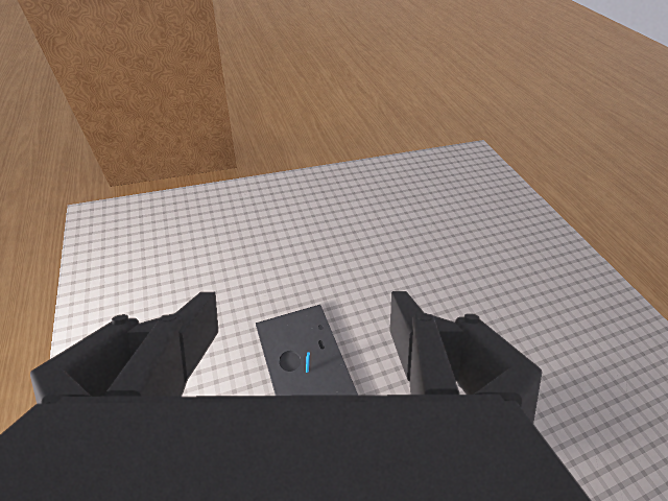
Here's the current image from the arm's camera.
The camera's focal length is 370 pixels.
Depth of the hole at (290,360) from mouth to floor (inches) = 0.3
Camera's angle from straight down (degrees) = 40
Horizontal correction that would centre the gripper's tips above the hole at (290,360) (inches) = 6.0
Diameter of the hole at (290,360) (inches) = 1.3
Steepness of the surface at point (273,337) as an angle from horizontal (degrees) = 0
